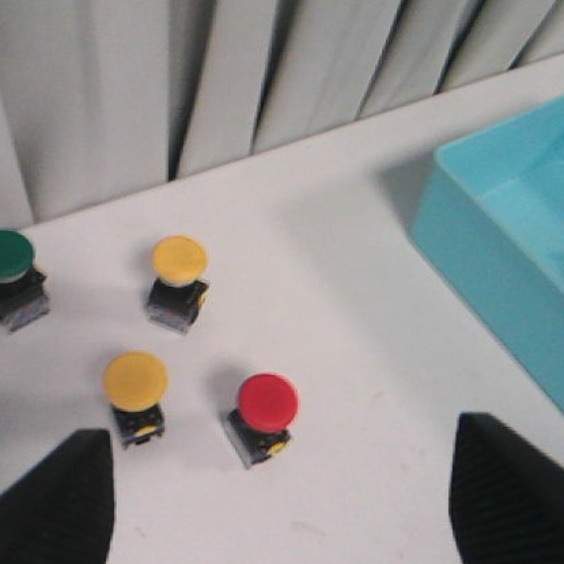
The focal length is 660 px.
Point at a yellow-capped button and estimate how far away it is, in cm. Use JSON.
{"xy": [136, 377], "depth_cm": 40.5}
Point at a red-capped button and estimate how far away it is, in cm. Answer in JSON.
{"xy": [267, 396], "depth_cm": 41.4}
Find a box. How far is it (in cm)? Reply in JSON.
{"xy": [523, 196], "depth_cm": 65.0}
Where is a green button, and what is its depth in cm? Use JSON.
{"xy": [4, 254], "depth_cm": 43.6}
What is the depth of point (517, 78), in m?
0.757
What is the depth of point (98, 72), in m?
0.436
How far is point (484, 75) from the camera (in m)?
0.747
